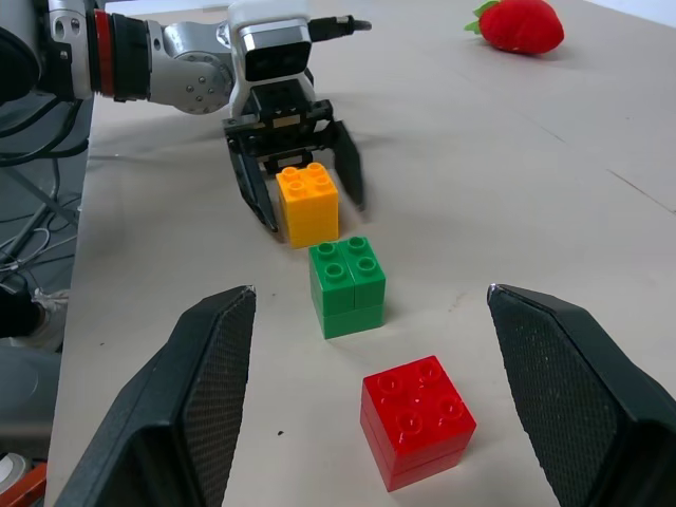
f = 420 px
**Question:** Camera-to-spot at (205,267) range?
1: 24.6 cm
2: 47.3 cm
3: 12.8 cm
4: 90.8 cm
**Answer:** 1

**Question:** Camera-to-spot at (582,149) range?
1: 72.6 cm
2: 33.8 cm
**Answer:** 2

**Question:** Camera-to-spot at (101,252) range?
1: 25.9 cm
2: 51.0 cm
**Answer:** 1

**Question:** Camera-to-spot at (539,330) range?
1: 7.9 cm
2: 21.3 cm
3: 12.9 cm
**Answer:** 1

